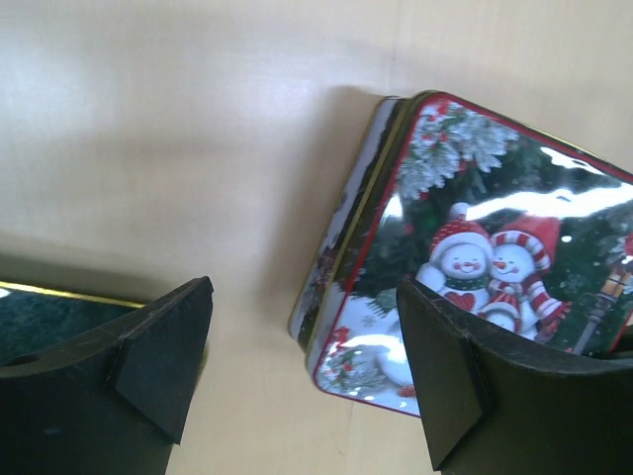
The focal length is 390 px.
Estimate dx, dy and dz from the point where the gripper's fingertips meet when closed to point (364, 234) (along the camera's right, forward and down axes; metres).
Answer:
(0.028, 0.040, -0.021)

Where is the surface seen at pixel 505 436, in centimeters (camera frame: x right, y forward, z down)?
(3.2, 6.5, 3.3)

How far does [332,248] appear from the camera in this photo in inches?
8.69

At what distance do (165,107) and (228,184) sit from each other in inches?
1.90

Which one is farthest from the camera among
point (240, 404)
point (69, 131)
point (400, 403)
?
point (240, 404)

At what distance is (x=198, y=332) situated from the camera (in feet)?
0.435

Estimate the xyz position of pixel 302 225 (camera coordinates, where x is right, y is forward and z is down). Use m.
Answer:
(-0.010, 0.235, -0.011)

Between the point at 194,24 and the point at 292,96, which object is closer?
the point at 194,24

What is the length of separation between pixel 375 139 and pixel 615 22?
233 mm

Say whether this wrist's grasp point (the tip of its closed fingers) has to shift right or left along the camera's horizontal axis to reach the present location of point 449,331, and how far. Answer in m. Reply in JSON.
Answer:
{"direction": "right", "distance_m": 0.037}

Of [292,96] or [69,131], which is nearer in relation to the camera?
[69,131]

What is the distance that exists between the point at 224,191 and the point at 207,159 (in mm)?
19

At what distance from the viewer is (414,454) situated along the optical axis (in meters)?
0.385

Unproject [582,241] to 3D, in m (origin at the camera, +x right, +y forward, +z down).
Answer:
(0.142, 0.207, -0.001)

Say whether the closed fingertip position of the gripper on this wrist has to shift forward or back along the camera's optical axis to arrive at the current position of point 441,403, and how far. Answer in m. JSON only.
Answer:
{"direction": "back", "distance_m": 0.052}

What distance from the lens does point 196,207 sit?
20.4 cm

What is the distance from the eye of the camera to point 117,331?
93mm

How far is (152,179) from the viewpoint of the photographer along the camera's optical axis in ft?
0.623

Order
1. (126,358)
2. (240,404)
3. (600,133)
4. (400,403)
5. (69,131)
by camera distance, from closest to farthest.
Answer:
(126,358)
(69,131)
(400,403)
(240,404)
(600,133)

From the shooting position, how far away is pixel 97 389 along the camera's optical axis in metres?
0.074

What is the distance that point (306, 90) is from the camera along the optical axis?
20.7 cm

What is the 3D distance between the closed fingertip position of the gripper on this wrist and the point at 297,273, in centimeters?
9.7

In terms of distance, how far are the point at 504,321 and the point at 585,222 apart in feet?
0.221

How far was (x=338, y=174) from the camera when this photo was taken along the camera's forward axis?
0.766 feet

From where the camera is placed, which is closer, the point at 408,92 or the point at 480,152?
the point at 480,152

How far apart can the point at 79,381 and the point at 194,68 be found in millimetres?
155

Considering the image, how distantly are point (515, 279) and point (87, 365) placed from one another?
0.203 meters
